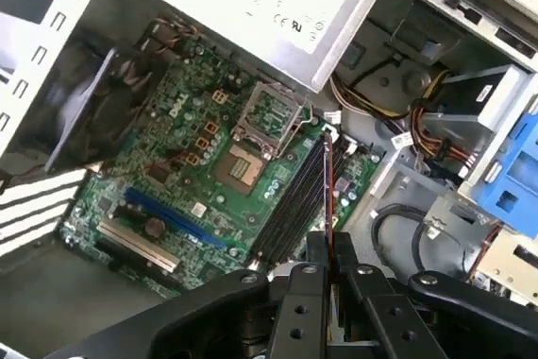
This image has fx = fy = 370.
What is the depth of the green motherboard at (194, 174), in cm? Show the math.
Physical size ≈ 24.2 cm
Edge pixels: (132, 278), (253, 77)
Size in the image = √((253 - 132)² + (278 - 77)²) = 235 px
Depth = focal length · physical size / size in the image = 370 · 24.2 / 235 = 38.1 cm
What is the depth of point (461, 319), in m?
0.096
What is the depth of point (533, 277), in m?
0.236
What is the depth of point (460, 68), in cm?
33.1
